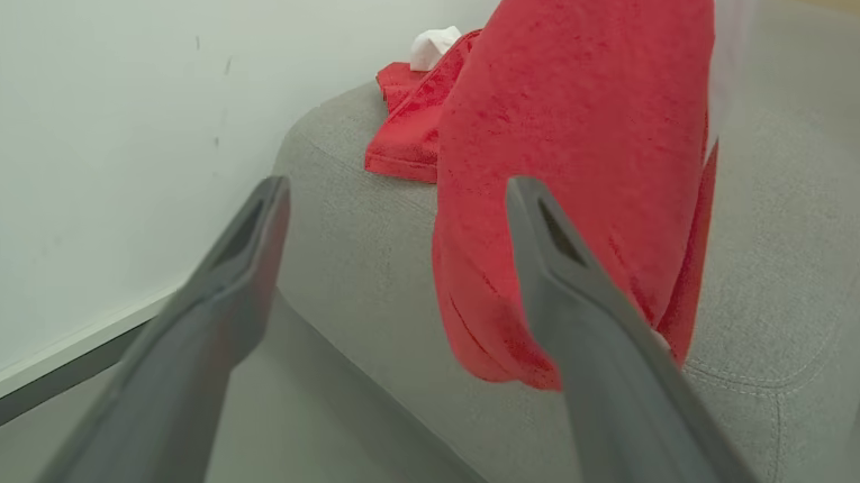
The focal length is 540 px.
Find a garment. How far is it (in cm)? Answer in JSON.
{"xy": [585, 108], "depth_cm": 22.0}
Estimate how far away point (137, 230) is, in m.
0.658
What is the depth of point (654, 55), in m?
0.208
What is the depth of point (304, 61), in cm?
74.4
